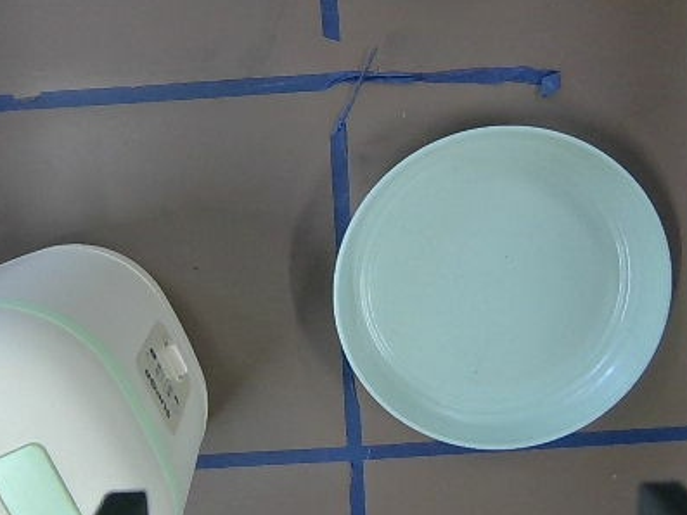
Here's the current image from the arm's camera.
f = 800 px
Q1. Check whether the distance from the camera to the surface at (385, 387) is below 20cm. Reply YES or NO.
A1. NO

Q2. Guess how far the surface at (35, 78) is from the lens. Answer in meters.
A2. 0.465m

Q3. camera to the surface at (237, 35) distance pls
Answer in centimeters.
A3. 46.0cm

